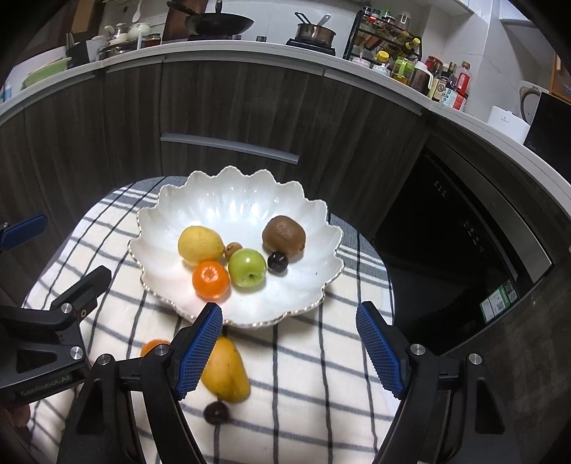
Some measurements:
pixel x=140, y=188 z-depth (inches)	14.7
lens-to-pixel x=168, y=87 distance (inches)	22.0
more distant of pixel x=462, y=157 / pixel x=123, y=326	pixel x=462, y=157
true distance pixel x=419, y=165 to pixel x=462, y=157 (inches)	8.1
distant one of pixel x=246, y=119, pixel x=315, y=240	pixel x=246, y=119
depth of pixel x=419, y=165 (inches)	23.7
